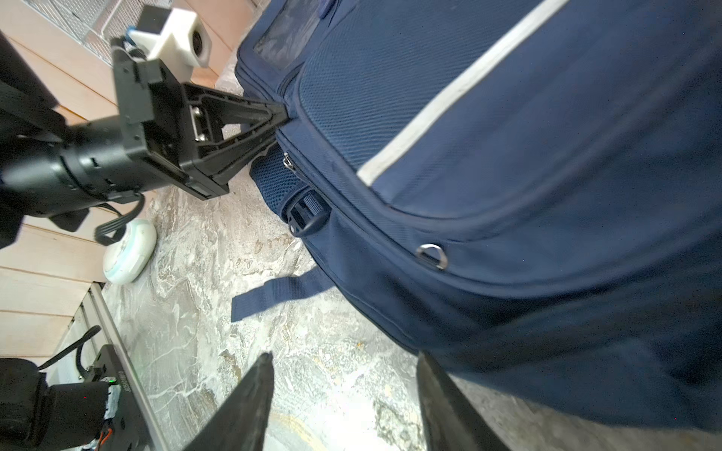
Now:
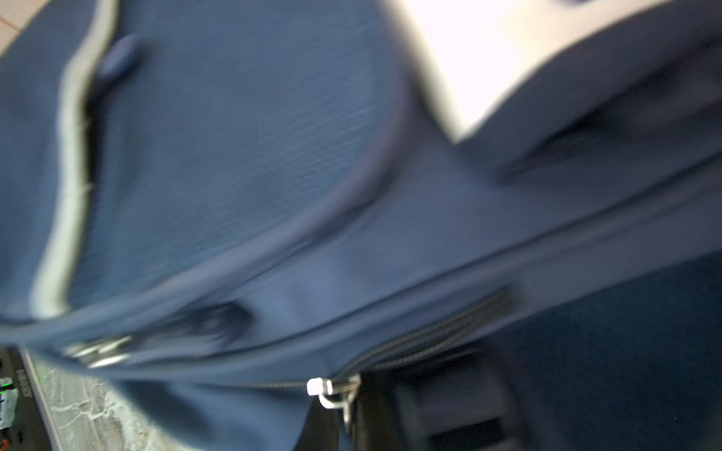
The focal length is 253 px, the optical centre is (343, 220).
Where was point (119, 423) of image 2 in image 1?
[211, 392]
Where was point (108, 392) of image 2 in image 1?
[200, 369]
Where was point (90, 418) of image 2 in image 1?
[185, 396]
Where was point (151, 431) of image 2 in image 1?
hidden
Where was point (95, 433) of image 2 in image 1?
[189, 407]
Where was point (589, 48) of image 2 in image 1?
out of view
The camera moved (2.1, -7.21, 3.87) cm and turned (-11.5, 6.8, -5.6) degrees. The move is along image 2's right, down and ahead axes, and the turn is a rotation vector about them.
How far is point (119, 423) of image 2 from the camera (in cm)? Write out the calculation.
Same point in image 1: (211, 392)
Lens distortion: small, but non-square pixels can throw off triangulation
Depth ≈ 22.1 cm
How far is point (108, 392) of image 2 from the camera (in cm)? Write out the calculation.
Same point in image 1: (200, 369)
Lens distortion: small, but non-square pixels can throw off triangulation
Depth ≈ 23.5 cm
